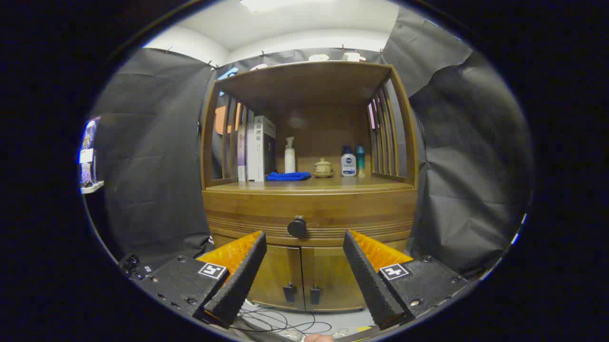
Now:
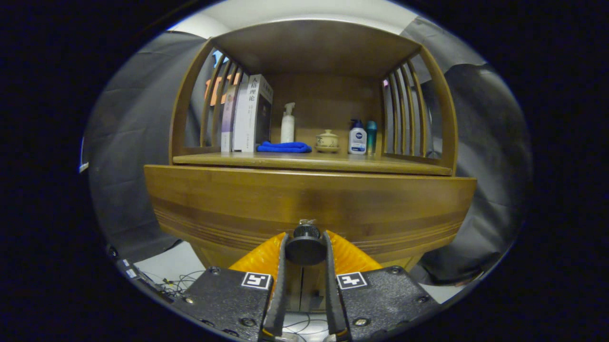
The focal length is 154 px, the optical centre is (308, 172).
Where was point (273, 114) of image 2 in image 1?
[277, 147]
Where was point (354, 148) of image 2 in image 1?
[345, 172]
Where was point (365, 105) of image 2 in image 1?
[353, 130]
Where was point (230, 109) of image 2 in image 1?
[243, 147]
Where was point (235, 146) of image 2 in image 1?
[249, 177]
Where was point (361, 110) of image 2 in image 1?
[350, 135]
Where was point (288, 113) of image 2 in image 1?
[289, 146]
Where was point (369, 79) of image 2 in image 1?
[356, 105]
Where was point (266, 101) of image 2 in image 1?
[270, 137]
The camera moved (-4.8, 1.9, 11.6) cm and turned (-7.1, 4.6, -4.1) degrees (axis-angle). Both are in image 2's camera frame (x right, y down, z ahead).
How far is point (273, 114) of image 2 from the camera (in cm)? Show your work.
Same point in image 1: (277, 147)
Lens distortion: too large to triangulate
Estimated depth ~ 51.0 cm
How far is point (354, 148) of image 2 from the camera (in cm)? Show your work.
Same point in image 1: (345, 172)
Lens distortion: small
Corrected for the turn = (345, 172) rotated by (7.1, -4.6, 4.1) degrees = (333, 155)
Disparity in x = 333 - 354 = -21 px
Pixels from centre = 333 - 308 = 25 px
Depth = (focal length * move right - pixels from centre * move ahead) / disparity = (154 * (-4.8) - 25 * 11.6) / (-21) = (-739.2 - 290) / (-21) = -1029.2 / (-21) = 49.0 cm
